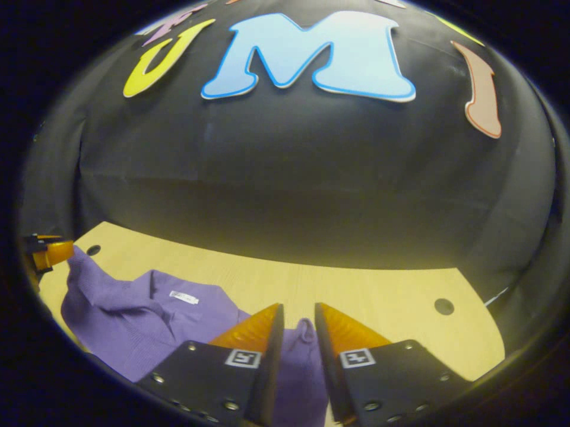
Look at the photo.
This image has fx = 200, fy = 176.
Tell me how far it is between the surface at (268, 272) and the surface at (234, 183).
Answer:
about 7.5 in
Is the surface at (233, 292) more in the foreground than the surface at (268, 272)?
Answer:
yes
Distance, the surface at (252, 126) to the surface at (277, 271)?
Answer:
about 11.4 in
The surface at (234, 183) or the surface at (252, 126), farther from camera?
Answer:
the surface at (234, 183)
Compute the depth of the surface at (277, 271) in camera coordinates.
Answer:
about 13.3 in
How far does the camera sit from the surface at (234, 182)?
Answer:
about 12.3 in
